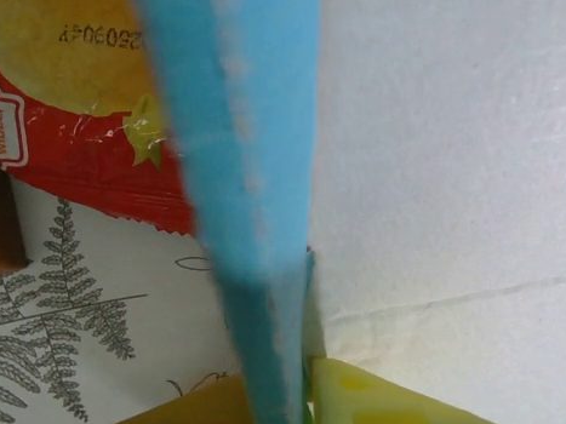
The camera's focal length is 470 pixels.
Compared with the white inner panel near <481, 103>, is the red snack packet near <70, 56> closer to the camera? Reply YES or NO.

YES

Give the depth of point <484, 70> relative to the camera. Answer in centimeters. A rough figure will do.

13 centimeters

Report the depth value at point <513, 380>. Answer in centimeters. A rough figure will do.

12 centimeters

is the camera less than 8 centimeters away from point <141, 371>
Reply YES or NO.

NO

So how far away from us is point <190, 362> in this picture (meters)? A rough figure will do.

0.12 meters

